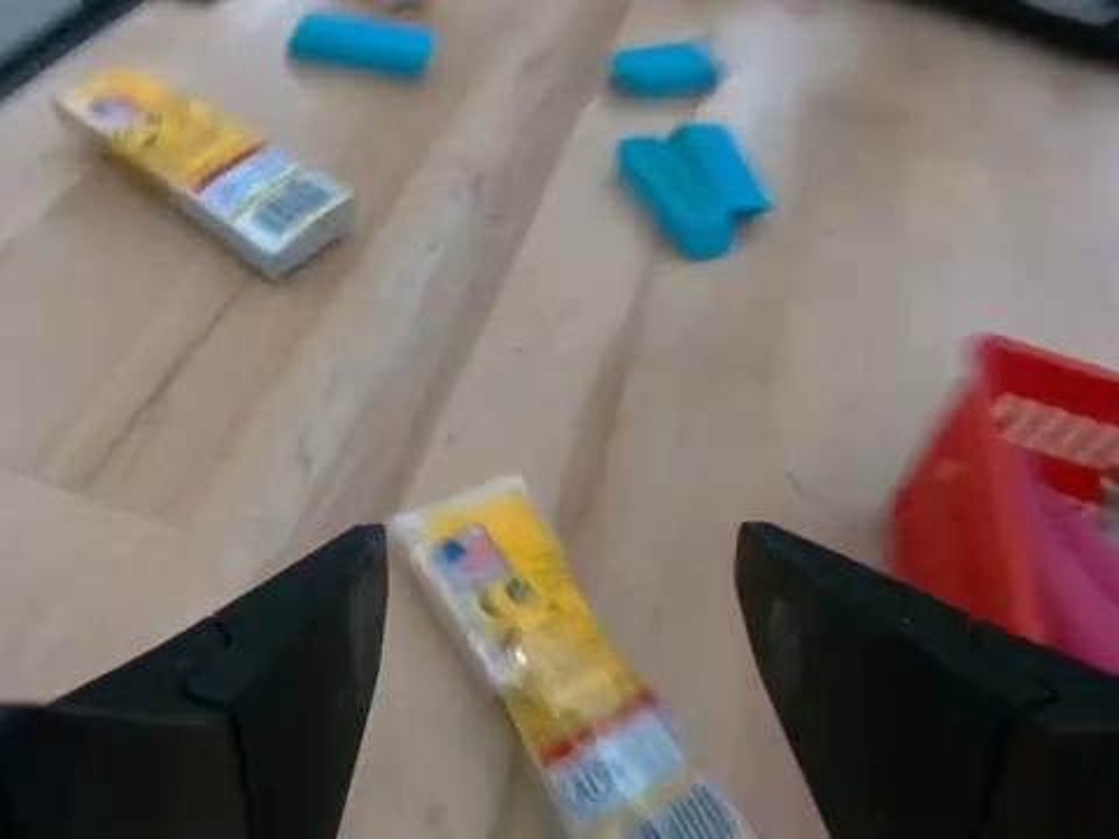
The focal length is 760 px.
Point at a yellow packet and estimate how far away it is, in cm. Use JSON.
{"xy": [488, 558], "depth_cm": 16.7}
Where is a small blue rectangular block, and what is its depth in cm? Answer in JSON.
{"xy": [667, 68], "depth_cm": 32.8}
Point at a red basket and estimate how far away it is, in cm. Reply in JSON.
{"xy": [1052, 420], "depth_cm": 18.9}
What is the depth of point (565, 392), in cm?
22.5
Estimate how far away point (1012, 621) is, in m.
0.14
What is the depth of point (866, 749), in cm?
7.6
